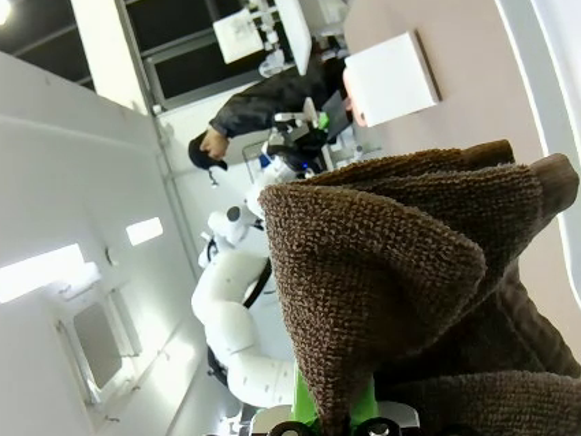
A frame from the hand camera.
What distance is pixel x=137, y=62 from the camera at in meters? Answer in JSON. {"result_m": 6.18}
Pixel x=155, y=70 is further than pixel x=316, y=325 by how much in meters? Answer in JSON. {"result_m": 6.26}
how far away is pixel x=108, y=63 from the camera in this shot
(in meters) Answer in JSON. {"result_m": 5.97}
How far does pixel x=503, y=237 lie from the point of view of this shot in meters? Answer in JSON. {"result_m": 0.12}
Give me the depth of pixel x=79, y=313. (in meters) Answer in JSON. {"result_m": 2.96}
depth of pixel x=269, y=19
(in meters) Answer in JSON. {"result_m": 4.81}
